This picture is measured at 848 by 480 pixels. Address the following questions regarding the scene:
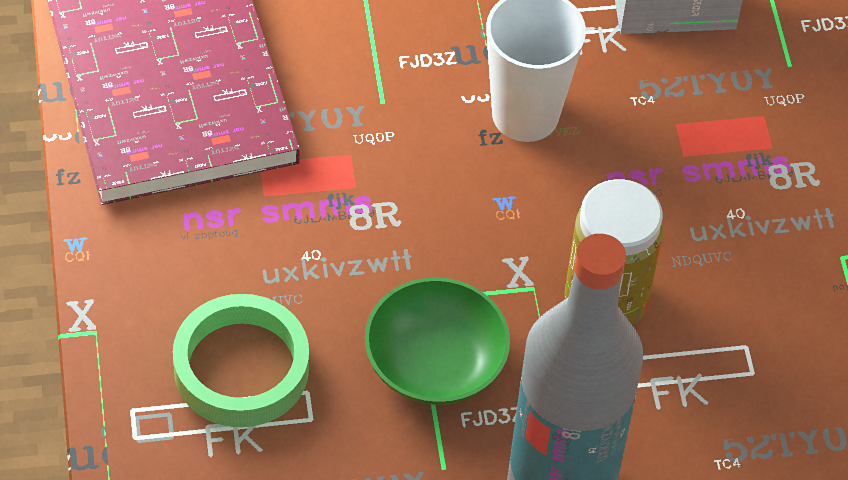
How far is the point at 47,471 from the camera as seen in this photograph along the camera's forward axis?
292.6cm

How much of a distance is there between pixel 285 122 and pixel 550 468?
38.8 centimetres

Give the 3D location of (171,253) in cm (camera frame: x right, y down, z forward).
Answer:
(-18.6, 1.0, 196.9)

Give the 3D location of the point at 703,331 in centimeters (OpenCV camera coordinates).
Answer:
(20.4, 6.7, 195.0)

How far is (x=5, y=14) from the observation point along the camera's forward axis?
3273 mm

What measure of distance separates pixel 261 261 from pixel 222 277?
0.032m

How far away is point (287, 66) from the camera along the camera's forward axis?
206.8 centimetres

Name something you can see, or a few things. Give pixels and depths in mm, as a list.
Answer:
- bowl (437, 340): 1932 mm
- cup (538, 45): 2023 mm

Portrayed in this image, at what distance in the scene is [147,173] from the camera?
1984 mm

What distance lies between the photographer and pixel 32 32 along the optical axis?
3259 mm

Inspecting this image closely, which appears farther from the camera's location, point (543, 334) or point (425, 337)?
point (425, 337)

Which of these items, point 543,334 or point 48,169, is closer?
point 543,334

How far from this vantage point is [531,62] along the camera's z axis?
203.9cm

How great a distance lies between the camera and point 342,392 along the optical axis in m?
1.909

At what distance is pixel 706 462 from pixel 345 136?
14.95 inches

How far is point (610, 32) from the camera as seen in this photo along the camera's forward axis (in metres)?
2.100

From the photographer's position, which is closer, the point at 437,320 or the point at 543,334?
the point at 543,334

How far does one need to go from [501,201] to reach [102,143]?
0.991 feet
